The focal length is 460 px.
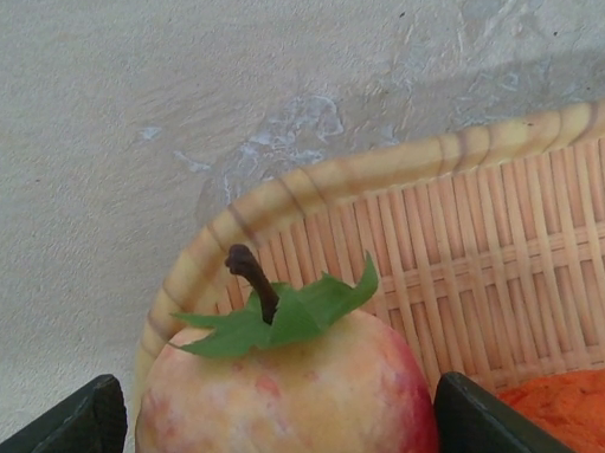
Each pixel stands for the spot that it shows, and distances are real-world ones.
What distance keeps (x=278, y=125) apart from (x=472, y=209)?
6.3cm

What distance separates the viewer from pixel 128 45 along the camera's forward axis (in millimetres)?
149

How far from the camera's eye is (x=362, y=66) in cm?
14.9

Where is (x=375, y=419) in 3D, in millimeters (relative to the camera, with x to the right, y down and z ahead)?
(12, 30, 73)

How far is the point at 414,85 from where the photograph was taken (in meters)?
0.148

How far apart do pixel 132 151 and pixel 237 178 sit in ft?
0.115

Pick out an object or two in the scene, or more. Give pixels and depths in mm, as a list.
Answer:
- apple [289, 431]: 70 mm

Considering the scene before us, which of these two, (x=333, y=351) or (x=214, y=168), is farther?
(x=214, y=168)

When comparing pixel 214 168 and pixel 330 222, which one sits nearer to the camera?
pixel 330 222

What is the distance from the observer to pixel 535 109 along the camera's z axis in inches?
5.79

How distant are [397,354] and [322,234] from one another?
0.045 m

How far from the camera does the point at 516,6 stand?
15.3cm

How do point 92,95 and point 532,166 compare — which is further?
point 92,95

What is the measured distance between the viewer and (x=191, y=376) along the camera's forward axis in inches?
2.98

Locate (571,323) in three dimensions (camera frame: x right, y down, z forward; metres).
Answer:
(0.070, 0.025, 0.124)

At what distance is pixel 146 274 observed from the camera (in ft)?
0.450

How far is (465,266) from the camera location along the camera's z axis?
0.124 m

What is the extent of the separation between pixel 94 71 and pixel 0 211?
5.4cm
